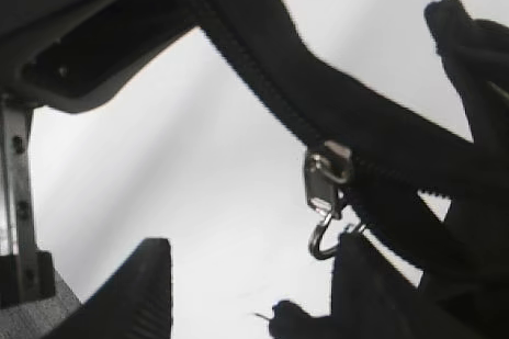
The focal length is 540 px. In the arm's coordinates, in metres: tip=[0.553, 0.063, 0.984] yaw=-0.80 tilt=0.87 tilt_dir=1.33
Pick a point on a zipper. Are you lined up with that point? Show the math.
Zipper: pixel (266, 55)
Going straight down, the gripper lands at: (448, 301)
Offset right in the image ~ 0.018 m, after correcting for the viewing angle (in raw pixels, the point is left of the landing spot)
Offset up in the image ~ 0.040 m
Image right, in the arm's axes = (cos(yaw), sin(yaw)) = (cos(-0.80), sin(-0.80)) = (0.697, -0.717)
Image up, in the arm's axes = (-sin(yaw), cos(yaw)) = (0.717, 0.697)
Move = offset right * image right + offset up * image up = 0.018 * (0.697, -0.717) + 0.040 * (0.717, 0.697) = (0.041, 0.015) m
Target = tip + move = (0.553, 0.063) + (0.041, 0.015) = (0.594, 0.078) m
Distance to move = sqrt(0.041**2 + 0.015**2) = 0.044 m
Lined up (within 0.02 m)? 0.044 >= 0.02, so no
